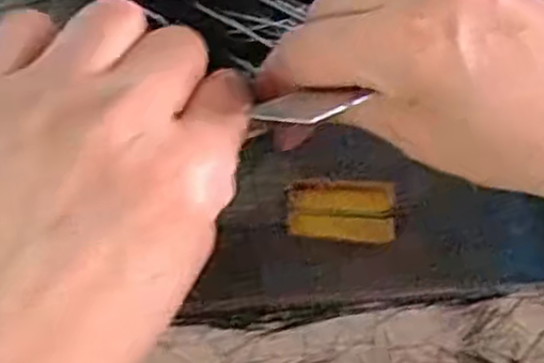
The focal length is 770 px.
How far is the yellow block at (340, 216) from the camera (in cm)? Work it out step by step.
Edge pixels: (286, 210), (396, 213)
True size ≈ 5.4 cm
Apparent size = √((396 - 286)² + (213 - 210)²) = 110 px
Distance from the camera = focal length · true size / apparent size = 770 · 5.4 / 110 = 37.8 cm
